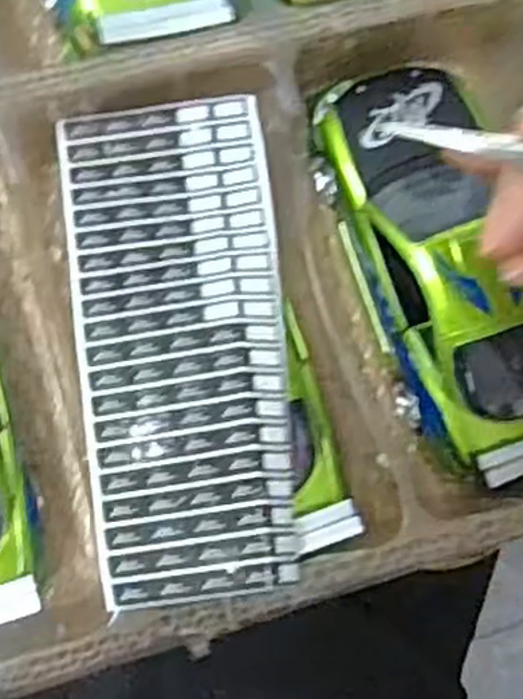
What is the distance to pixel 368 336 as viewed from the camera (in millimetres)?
296

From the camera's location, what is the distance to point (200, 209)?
0.255m

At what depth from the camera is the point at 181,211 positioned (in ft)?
0.835

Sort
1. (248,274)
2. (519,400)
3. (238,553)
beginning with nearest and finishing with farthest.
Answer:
1. (238,553)
2. (248,274)
3. (519,400)

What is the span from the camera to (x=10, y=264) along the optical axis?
27.3 centimetres

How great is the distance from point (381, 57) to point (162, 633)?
0.613 feet

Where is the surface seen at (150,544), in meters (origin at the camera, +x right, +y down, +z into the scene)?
(-0.029, 0.050, 0.229)

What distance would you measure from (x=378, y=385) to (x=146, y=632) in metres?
0.110

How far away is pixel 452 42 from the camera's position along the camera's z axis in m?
0.278

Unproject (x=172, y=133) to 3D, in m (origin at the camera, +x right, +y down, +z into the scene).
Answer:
(-0.027, -0.065, 0.259)

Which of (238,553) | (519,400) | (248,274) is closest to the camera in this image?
(238,553)

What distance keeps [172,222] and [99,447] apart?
68mm

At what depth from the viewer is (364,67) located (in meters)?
0.285

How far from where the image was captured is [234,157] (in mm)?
258

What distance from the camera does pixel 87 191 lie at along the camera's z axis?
9.99 inches

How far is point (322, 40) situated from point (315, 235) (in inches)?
2.60

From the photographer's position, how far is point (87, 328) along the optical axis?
243mm

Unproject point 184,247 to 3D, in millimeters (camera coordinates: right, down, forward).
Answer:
(-23, -30, 251)

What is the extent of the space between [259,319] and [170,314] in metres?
0.025

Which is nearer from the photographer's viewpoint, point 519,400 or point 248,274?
point 248,274

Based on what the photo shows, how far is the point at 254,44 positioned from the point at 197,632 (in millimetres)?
162

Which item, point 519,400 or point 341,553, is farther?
point 519,400

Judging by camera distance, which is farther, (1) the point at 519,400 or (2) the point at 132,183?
(1) the point at 519,400
